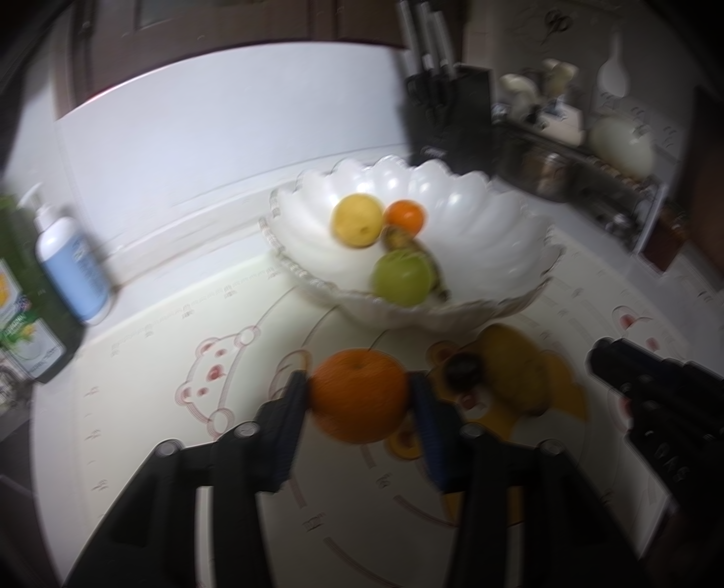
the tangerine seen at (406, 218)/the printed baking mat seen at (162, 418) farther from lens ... the tangerine
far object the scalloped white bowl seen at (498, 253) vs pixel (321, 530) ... the scalloped white bowl seen at (498, 253)
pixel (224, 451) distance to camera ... 64 mm
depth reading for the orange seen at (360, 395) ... 103 mm
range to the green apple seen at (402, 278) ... 203 mm
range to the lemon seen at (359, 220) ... 258 mm
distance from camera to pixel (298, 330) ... 227 mm
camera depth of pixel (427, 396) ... 95 mm
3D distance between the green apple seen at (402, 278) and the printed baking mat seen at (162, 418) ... 216 mm
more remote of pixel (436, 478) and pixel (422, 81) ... pixel (422, 81)
